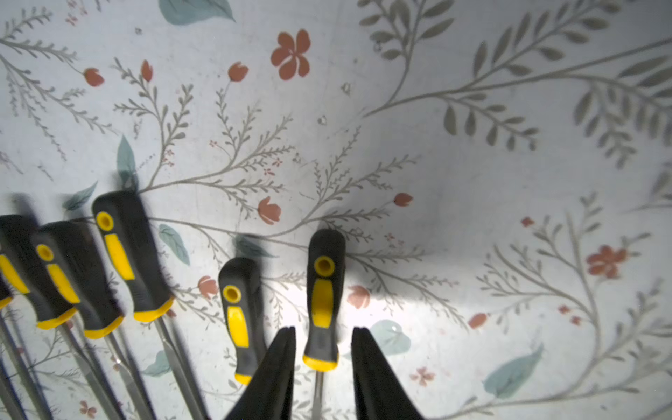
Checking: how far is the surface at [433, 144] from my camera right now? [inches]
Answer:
3.6 in
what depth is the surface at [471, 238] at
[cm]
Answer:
9.7 cm
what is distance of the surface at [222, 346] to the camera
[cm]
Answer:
13.0 cm
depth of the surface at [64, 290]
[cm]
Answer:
12.0 cm
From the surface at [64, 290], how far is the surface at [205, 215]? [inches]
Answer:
3.3 in
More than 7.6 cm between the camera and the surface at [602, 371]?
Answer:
Yes
